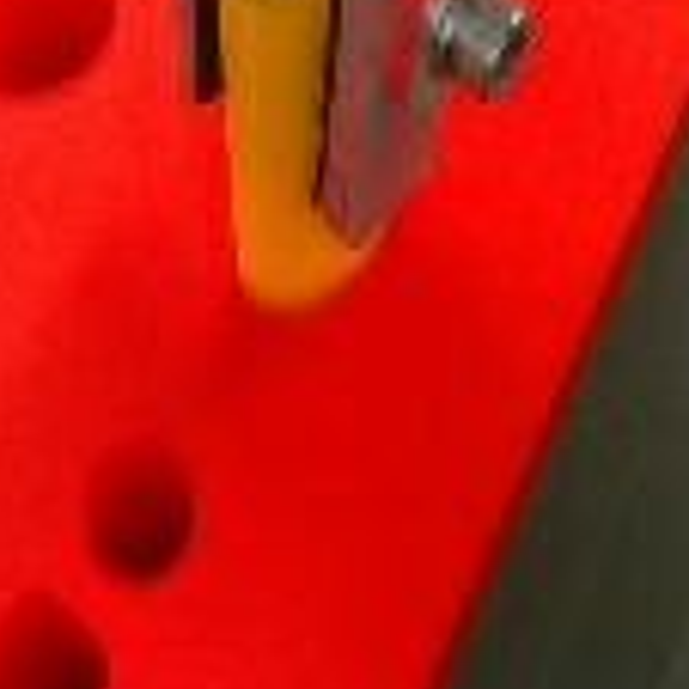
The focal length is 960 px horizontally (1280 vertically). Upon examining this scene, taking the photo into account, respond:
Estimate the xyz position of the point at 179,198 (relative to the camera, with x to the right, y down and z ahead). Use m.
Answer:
(-0.030, -0.020, 0.173)

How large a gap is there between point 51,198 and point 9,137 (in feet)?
0.049

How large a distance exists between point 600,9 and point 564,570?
84 millimetres

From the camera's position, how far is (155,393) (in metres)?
0.157

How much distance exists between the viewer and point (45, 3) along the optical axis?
208 millimetres

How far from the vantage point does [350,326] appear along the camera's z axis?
0.535ft

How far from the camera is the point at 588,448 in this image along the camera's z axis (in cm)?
21.1

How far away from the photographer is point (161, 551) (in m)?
0.168

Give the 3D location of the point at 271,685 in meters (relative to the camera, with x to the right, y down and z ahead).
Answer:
(-0.011, 0.037, 0.139)

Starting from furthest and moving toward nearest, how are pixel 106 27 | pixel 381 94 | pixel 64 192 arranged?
1. pixel 106 27
2. pixel 64 192
3. pixel 381 94

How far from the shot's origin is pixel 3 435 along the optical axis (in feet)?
0.501

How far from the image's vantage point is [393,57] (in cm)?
11.8

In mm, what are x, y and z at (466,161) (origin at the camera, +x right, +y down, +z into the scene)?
(22, -25, 177)

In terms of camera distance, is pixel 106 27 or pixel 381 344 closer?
pixel 381 344

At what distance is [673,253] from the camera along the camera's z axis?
23.1 cm

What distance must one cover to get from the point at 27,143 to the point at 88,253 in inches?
0.95

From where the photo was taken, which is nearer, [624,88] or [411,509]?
[411,509]

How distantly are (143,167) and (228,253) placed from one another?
0.072ft

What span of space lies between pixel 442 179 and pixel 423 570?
56 mm

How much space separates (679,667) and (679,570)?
0.60 inches

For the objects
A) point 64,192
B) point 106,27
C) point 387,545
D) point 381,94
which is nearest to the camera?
point 381,94

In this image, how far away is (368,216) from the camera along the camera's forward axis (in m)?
0.137

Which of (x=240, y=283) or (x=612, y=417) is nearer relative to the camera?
(x=240, y=283)
